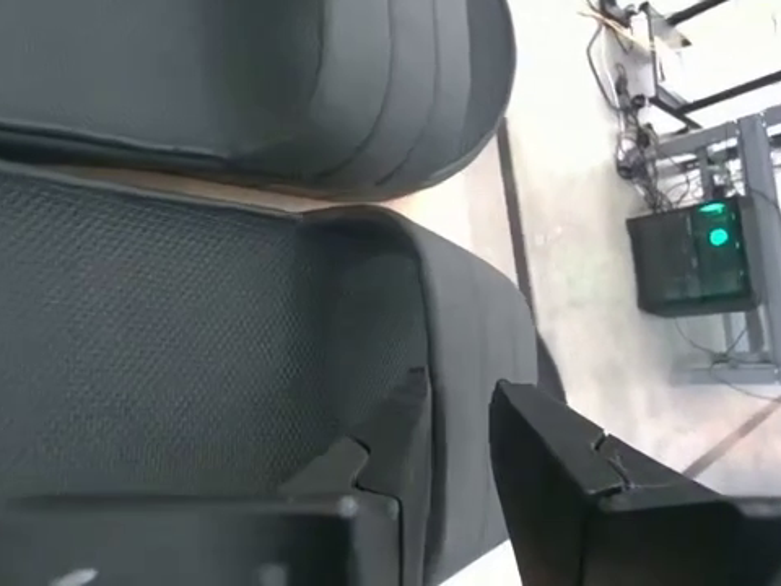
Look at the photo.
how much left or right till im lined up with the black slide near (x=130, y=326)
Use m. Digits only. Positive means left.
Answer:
0.065
